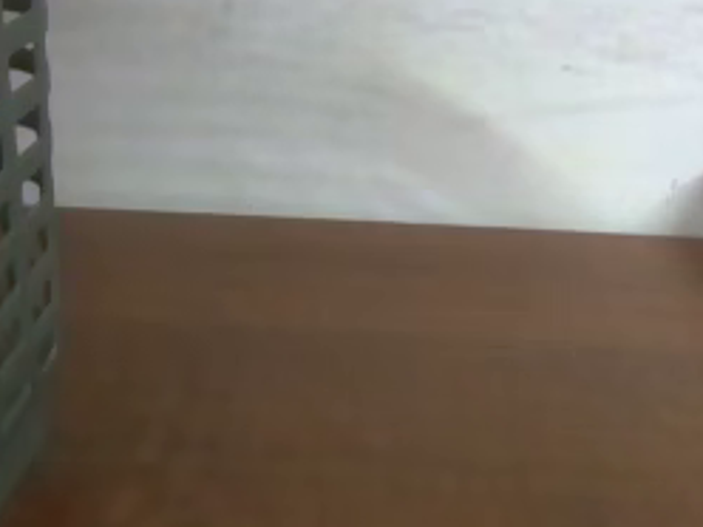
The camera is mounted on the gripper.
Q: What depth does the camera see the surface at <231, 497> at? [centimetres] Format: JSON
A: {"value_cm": 37.2}
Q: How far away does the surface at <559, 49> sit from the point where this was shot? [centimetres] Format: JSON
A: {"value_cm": 58.9}
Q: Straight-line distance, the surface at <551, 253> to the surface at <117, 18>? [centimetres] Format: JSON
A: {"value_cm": 31.9}
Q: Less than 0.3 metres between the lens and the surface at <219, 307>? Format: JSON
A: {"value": false}
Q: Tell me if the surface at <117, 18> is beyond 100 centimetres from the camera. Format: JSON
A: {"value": false}
